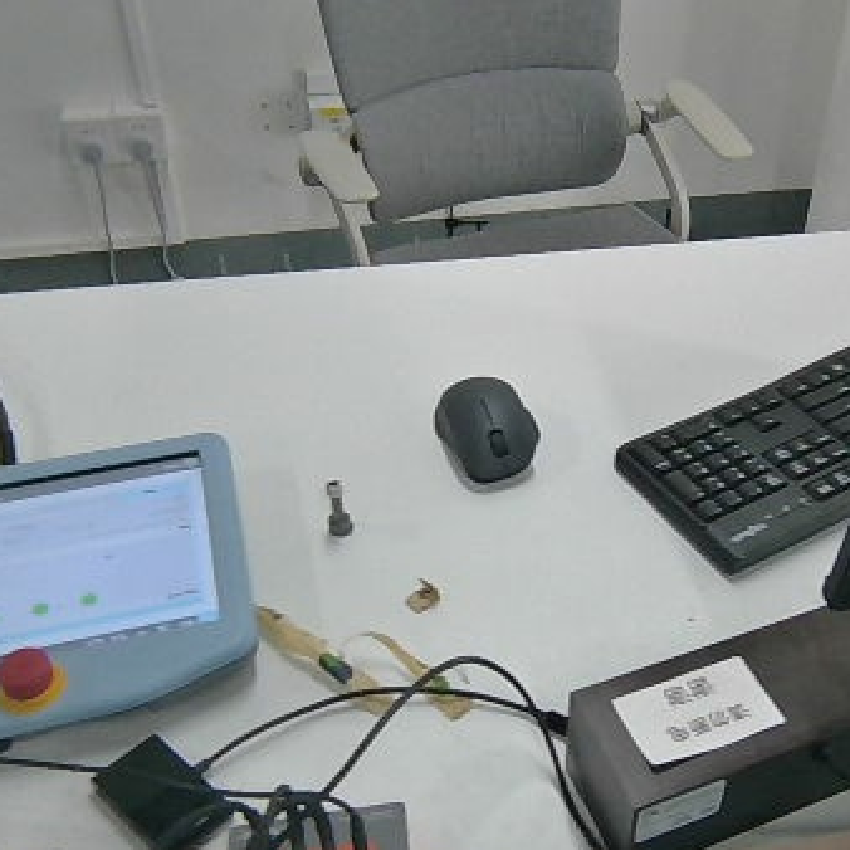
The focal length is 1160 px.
Input: From where this photo was taken, how far away is the label @ (x=695, y=715)? I need it in millimetres. Roughly is fine.
Output: 617
Input: What's the biggest dimension of the label @ (x=695, y=715)? I need it in millimetres. Roughly is fine.
Output: 78
